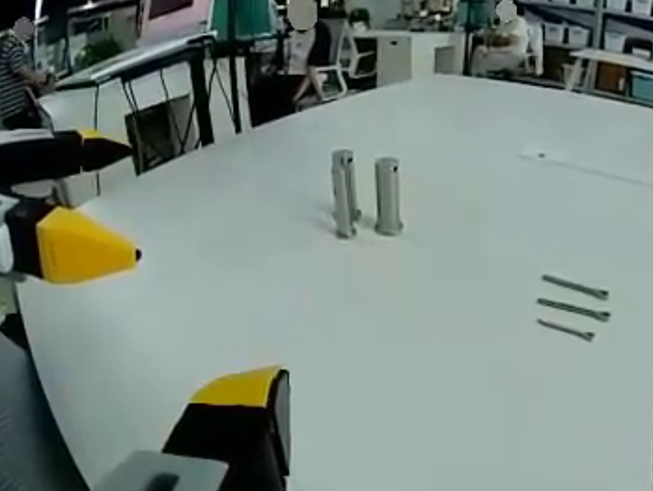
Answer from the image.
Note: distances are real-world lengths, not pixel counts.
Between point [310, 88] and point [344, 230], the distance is 242.5 centimeters.
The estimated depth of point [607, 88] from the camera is 348.8 centimeters.
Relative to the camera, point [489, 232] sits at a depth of 32.9 centimeters.
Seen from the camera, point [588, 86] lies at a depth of 358.3 centimeters.
